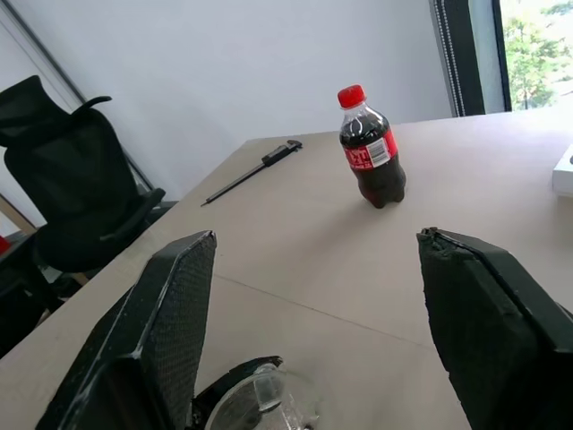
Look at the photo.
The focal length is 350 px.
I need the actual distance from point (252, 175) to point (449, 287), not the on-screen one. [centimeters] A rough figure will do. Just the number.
65
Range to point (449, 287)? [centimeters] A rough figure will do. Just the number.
8
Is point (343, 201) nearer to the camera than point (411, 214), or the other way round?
point (411, 214)
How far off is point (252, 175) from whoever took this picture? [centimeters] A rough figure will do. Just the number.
71
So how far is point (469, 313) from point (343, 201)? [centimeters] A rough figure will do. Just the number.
42
